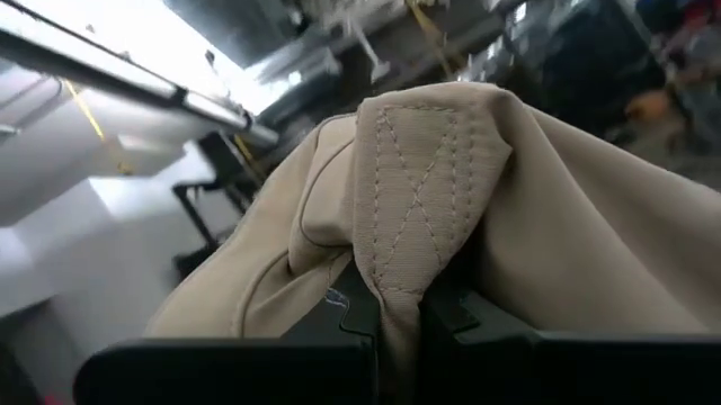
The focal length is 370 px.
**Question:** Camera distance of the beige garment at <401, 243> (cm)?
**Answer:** Around 8.2 centimetres.

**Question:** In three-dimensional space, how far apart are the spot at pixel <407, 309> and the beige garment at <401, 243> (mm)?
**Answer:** approx 14 millimetres

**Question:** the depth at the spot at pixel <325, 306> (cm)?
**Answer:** Roughly 6.8 centimetres from the viewpoint.

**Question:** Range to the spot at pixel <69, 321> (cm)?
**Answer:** 295.7 centimetres.

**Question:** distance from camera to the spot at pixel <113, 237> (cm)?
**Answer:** The spot at pixel <113, 237> sits about 299.1 centimetres away.

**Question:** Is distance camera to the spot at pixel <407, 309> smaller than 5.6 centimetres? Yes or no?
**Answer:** no

